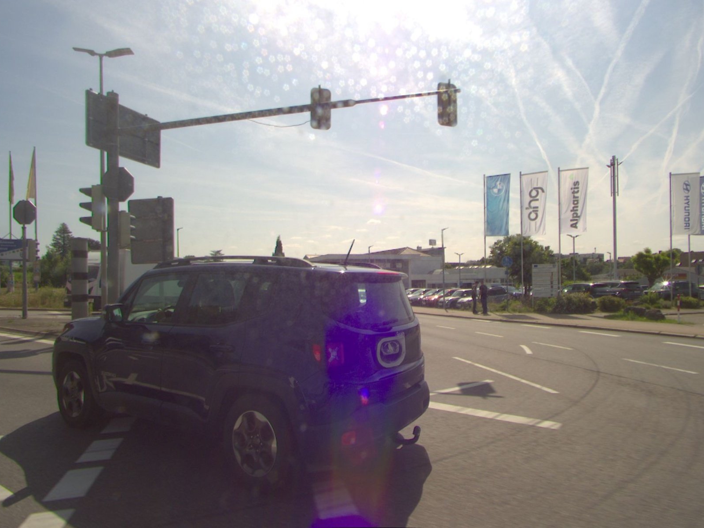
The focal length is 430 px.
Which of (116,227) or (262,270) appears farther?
(116,227)

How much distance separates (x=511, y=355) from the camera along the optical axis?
9.38 meters

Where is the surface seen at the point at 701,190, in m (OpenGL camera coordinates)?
(21.77, 4.41, -26.22)

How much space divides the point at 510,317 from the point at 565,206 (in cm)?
799

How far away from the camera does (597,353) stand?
9.74 metres

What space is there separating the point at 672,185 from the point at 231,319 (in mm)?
30931

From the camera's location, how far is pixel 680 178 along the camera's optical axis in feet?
85.1

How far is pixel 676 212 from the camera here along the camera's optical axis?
25837 millimetres

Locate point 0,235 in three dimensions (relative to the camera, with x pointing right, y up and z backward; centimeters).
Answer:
(-2831, 217, -3589)

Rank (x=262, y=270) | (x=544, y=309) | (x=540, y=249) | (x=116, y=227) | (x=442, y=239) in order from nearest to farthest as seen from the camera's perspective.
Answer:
1. (x=262, y=270)
2. (x=116, y=227)
3. (x=544, y=309)
4. (x=540, y=249)
5. (x=442, y=239)

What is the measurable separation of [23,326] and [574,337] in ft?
58.3

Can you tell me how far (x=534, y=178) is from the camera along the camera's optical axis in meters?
25.2

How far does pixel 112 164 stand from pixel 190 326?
9.75 metres

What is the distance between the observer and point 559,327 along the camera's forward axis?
17.0 meters

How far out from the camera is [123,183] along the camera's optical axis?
12028mm

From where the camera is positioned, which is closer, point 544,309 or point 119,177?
point 119,177

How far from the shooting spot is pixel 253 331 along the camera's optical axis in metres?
3.21

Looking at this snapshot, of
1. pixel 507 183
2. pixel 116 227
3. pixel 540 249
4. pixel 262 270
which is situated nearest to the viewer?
pixel 262 270

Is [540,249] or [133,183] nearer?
[133,183]

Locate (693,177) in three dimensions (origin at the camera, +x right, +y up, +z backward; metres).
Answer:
(20.81, 5.08, -25.72)

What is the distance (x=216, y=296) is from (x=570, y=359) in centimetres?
792

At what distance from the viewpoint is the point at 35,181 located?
36.1 metres

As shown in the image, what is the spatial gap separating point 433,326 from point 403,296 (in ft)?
0.99
